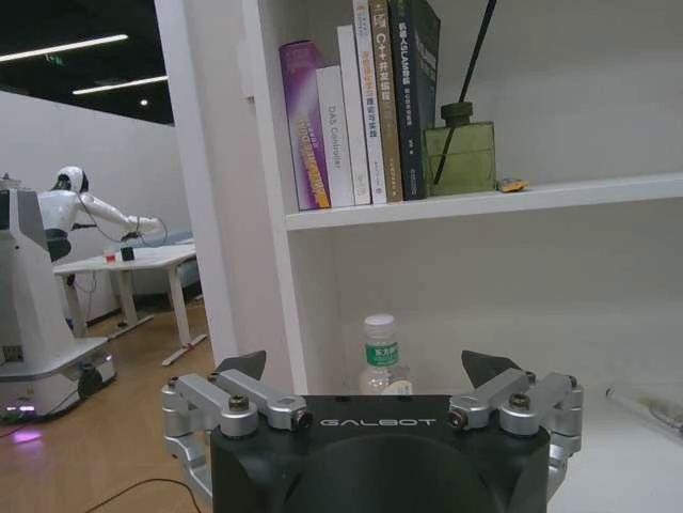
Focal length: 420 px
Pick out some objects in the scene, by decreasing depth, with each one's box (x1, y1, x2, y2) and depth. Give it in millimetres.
1. white table: [53, 244, 207, 366]; 3058 mm
2. white humanoid robot: [0, 167, 161, 417]; 2262 mm
3. green glass diffuser bottle: [425, 102, 496, 196]; 545 mm
4. clear plastic bottle: [360, 314, 412, 395]; 522 mm
5. book: [280, 41, 330, 211]; 506 mm
6. book: [316, 65, 354, 207]; 503 mm
7. small yellow object: [496, 178, 529, 193]; 502 mm
8. book: [337, 26, 371, 205]; 499 mm
9. book: [353, 0, 387, 204]; 487 mm
10. book: [391, 0, 441, 200]; 483 mm
11. book: [369, 0, 403, 202]; 481 mm

